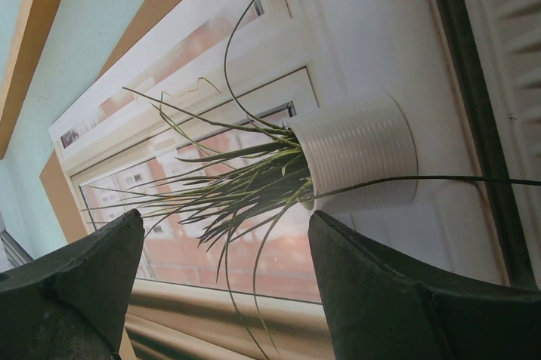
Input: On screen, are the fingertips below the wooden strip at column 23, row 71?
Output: Yes.
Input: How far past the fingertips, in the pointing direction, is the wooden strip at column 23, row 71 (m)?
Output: About 0.207 m, forward only.
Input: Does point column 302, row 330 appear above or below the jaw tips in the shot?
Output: Point column 302, row 330 appears below the jaw tips in the shot.
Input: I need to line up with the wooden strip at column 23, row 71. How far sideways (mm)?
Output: It comes to 205 mm to the left.
